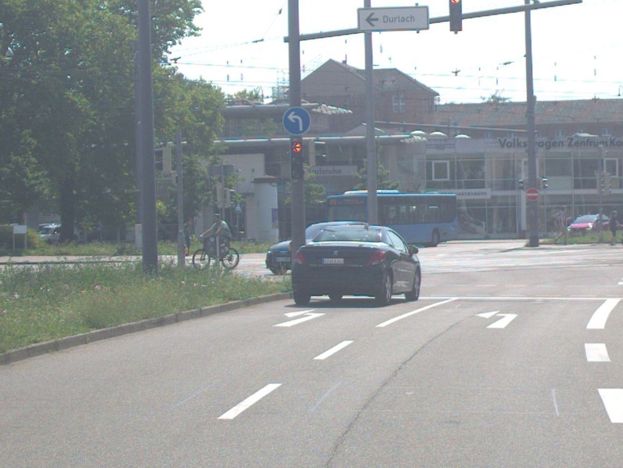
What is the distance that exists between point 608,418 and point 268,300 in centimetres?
1817

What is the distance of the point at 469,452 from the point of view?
12.4 m

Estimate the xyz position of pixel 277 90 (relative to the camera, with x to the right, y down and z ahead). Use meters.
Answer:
(-0.71, -3.01, 39.86)

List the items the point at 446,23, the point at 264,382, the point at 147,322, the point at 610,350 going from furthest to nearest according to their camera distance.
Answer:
the point at 446,23
the point at 147,322
the point at 610,350
the point at 264,382

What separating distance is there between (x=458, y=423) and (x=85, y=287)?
14936 millimetres

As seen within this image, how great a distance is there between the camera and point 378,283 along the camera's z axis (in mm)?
32324

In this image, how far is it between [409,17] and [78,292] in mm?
14881

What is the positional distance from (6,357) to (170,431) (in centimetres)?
563

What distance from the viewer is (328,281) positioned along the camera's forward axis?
32421mm

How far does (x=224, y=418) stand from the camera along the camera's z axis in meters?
14.4

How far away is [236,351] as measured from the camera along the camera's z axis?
21.2 m

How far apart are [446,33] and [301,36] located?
3.07 meters

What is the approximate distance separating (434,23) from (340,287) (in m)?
9.09

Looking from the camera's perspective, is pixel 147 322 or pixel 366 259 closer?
pixel 147 322

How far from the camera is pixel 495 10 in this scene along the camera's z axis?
3957cm

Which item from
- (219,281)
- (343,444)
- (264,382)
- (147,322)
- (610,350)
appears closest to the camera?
(343,444)

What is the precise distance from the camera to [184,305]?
87.2ft

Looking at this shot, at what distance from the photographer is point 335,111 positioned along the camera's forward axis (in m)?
39.9

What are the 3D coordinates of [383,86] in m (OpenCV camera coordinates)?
(1.80, -3.66, 47.07)

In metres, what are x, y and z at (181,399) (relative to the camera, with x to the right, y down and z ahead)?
(-1.09, 1.38, 15.88)

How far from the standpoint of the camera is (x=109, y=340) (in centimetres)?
2271

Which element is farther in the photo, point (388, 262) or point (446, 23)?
point (446, 23)

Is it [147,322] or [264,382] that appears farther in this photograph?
[147,322]
